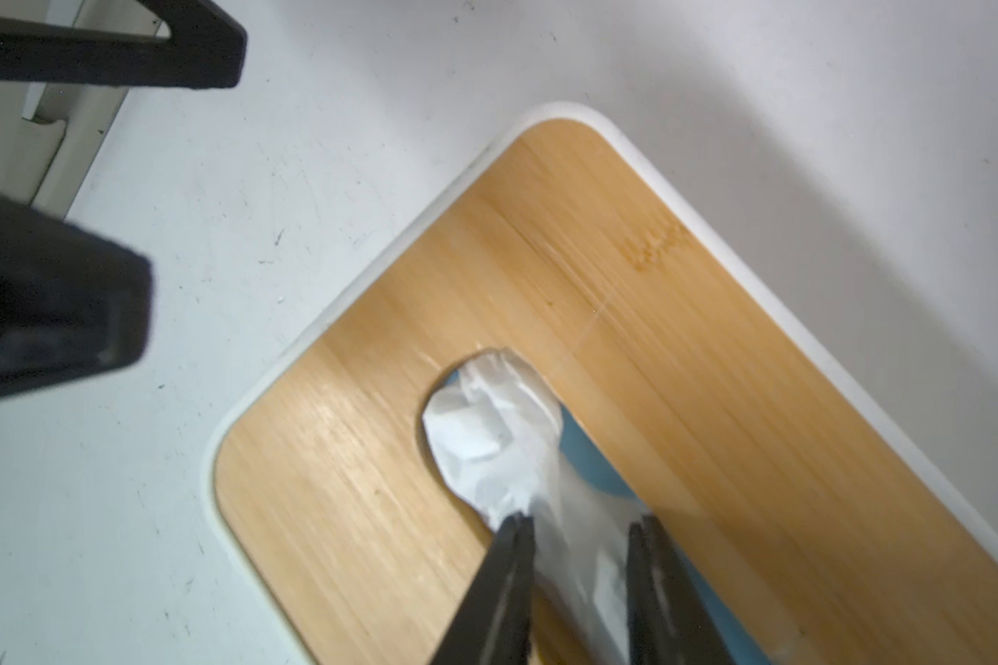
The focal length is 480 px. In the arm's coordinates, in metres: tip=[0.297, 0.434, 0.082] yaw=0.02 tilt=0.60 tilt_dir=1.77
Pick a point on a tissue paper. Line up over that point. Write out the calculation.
Tissue paper: at (496, 428)
Going straight down, the gripper lands at: (572, 542)
Error right in the picture ≈ -0.014 m
Error up in the picture ≈ 0.020 m
Picture right, in the arm's axes = (cos(yaw), sin(yaw)) = (cos(0.02), sin(0.02)) = (1.000, 0.020)
Picture up, in the arm's axes = (-sin(yaw), cos(yaw)) = (-0.020, 1.000)
Move = error right × picture right + error up × picture up = -0.014 × (1.000, 0.020) + 0.020 × (-0.020, 1.000) = (-0.014, 0.020) m
Target = tip + move = (0.297, 0.434) + (-0.014, 0.020) = (0.283, 0.454) m
Length of the move = √((-0.014)² + 0.020²) = 0.024 m
Lined up to begin with (within 0.02 m)? 0.024 ≥ 0.02, so no
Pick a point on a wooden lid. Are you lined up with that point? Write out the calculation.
Wooden lid: at (661, 317)
Going straight down, the gripper lands at: (572, 542)
Error right in the picture ≈ 0.018 m
Error up in the picture ≈ 0.041 m
Picture right, in the arm's axes = (cos(yaw), sin(yaw)) = (cos(0.02), sin(0.02)) = (1.000, 0.020)
Picture up, in the arm's axes = (-sin(yaw), cos(yaw)) = (-0.020, 1.000)
Move = error right × picture right + error up × picture up = 0.018 × (1.000, 0.020) + 0.041 × (-0.020, 1.000) = (0.017, 0.041) m
Target = tip + move = (0.297, 0.434) + (0.017, 0.041) = (0.314, 0.475) m
Length of the move = √(0.017² + 0.041²) = 0.044 m
Lined up (within 0.02 m)? 0.044 ≥ 0.02, so no
